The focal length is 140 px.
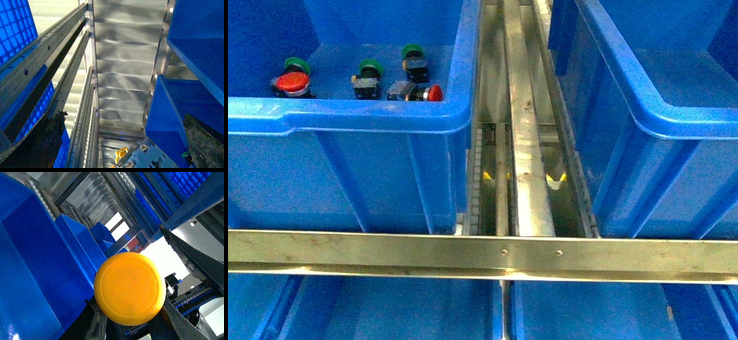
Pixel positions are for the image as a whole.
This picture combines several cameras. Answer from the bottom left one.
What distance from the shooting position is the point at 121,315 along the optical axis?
6.9 centimetres

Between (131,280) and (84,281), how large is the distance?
1.312ft

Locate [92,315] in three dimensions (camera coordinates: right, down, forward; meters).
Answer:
(-0.010, 0.029, 0.069)

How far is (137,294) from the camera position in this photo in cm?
7.0

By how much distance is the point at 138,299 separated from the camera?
0.228 ft

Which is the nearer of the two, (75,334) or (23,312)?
(75,334)

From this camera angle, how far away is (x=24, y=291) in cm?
41.4

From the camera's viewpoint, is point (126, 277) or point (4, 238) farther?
point (4, 238)

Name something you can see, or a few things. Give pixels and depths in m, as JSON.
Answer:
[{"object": "yellow button", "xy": [129, 288], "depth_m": 0.070}]

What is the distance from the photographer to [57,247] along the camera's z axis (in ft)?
1.548

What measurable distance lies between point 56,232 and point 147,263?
0.459 metres

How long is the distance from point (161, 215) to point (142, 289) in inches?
21.21

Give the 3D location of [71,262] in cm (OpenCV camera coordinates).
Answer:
(-13.5, 1.3, 46.2)

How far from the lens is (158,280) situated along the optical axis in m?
0.071

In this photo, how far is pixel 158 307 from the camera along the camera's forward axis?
0.070 meters

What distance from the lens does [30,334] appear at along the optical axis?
35.6 centimetres

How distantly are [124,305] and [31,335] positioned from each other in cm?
39.8

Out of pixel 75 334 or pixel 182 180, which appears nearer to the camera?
pixel 75 334
